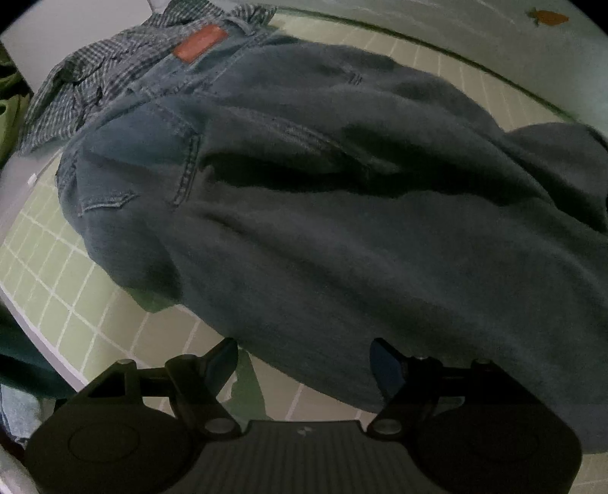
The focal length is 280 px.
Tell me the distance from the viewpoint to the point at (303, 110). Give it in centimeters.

The point at (303, 110) sits about 16.2 cm away.

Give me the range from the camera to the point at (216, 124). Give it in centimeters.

Approximately 16.8 cm.

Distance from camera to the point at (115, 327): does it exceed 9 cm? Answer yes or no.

Yes.

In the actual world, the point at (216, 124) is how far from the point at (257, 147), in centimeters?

Estimated: 3.8 cm.

